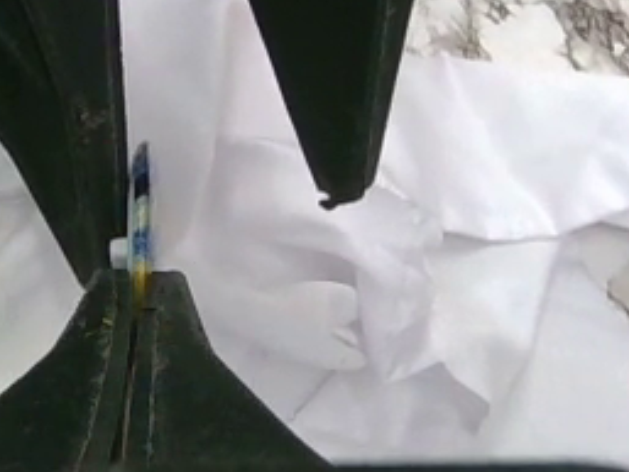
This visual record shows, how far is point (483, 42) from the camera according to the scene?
476 millimetres

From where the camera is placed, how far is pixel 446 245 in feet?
1.31

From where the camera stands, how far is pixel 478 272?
391 mm

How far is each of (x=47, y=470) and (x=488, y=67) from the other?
38.9cm

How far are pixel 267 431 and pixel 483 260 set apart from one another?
31.5cm

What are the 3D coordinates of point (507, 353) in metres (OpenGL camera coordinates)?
(0.072, -0.044, -0.381)

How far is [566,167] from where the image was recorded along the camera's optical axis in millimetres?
399

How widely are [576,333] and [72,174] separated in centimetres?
28.3

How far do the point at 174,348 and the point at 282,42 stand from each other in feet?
0.30

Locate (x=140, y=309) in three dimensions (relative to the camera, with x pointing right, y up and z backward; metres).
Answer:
(-0.023, -0.010, -0.125)

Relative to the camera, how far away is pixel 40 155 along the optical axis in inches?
5.80

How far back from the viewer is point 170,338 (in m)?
0.11

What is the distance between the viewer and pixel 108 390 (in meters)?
0.10

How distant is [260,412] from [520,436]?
11.42 inches

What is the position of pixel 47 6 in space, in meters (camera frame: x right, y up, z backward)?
(-0.035, 0.031, -0.123)

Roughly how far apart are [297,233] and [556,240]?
0.14 m

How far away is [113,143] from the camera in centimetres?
14.1

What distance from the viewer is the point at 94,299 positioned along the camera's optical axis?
5.05 inches
